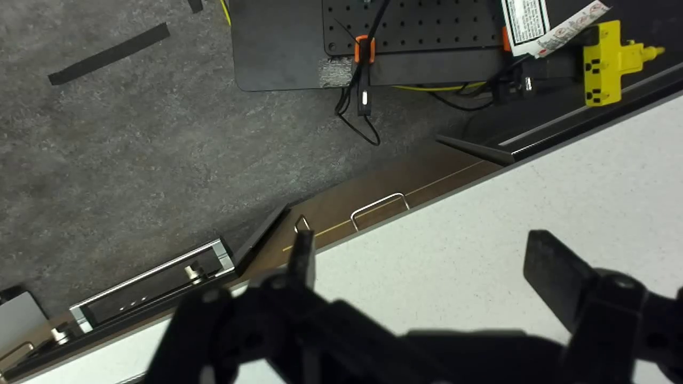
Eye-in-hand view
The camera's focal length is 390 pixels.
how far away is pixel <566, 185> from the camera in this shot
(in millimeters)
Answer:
577 millimeters
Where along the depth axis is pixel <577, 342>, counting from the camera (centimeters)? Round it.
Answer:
8 centimeters
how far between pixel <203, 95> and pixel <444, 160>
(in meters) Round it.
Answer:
1.06 meters
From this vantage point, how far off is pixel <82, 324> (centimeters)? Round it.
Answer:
107 centimeters
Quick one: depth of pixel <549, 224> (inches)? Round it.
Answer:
23 inches
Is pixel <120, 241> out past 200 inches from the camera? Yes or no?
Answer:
no
